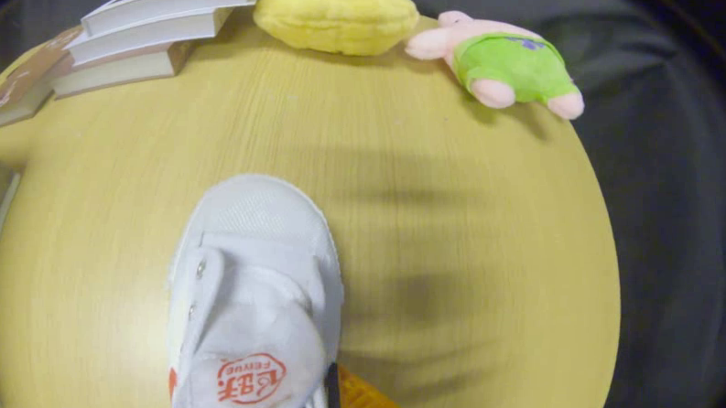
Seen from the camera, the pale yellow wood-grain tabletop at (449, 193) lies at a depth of 0.25m.
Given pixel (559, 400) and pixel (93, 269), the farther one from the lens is pixel (559, 400).
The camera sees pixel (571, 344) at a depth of 0.22m.
